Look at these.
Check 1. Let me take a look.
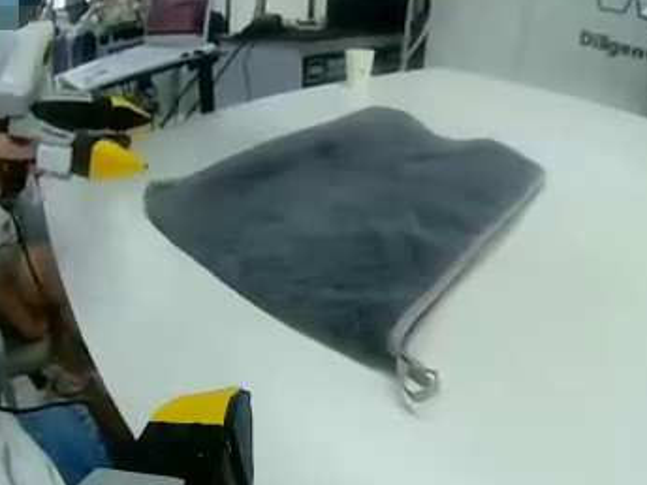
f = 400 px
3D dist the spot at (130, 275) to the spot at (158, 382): 125 mm
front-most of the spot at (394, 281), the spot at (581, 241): the spot at (394, 281)
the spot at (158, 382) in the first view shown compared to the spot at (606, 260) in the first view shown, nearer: the spot at (158, 382) in the first view shown
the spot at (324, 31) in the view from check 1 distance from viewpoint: 2403 mm
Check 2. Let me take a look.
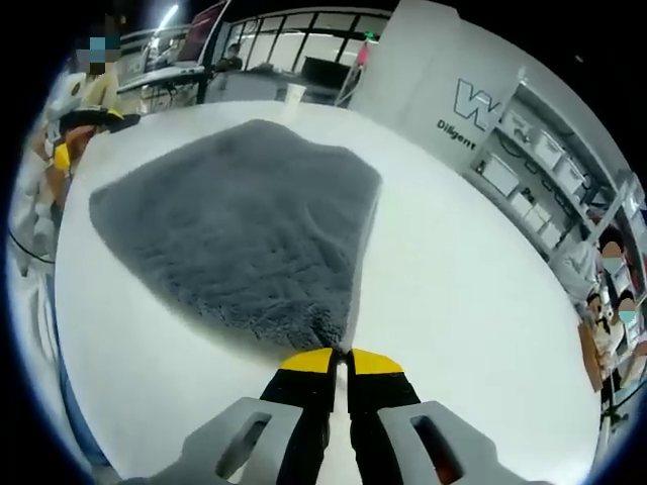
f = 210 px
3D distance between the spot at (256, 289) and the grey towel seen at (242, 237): 54 mm
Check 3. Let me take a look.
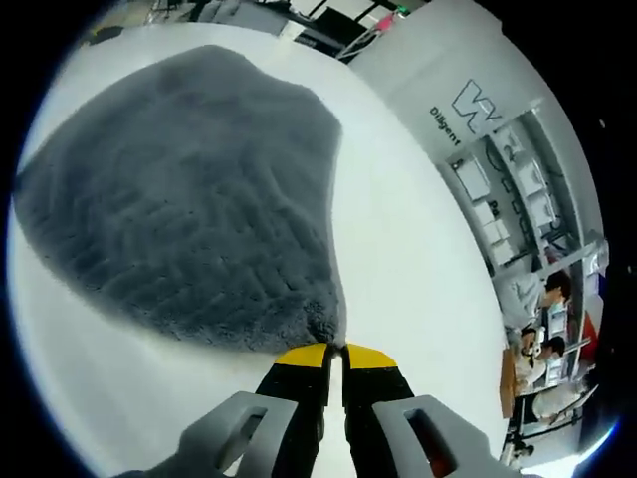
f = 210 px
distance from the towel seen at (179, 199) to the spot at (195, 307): 74 mm
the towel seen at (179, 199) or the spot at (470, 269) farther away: the spot at (470, 269)
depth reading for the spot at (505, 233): 1679 mm
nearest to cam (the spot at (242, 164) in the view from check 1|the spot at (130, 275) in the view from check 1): the spot at (130, 275) in the view from check 1
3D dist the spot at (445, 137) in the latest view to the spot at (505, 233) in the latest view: 1259 mm
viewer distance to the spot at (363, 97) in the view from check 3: 568 mm
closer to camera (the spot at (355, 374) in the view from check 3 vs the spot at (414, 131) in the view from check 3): the spot at (355, 374) in the view from check 3
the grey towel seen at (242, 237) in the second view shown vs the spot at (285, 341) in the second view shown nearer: the spot at (285, 341) in the second view shown
